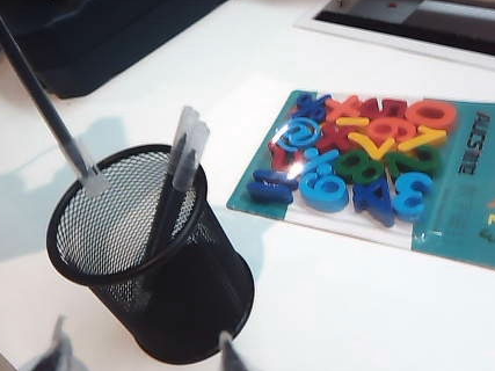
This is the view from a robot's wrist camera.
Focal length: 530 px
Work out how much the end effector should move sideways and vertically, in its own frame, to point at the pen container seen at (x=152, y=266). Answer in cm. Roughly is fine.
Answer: Shift 1 centimeter left and 9 centimeters down.
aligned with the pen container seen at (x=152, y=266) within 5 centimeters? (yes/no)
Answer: no
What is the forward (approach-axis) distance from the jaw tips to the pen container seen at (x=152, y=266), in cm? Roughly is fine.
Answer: It's 11 centimeters.
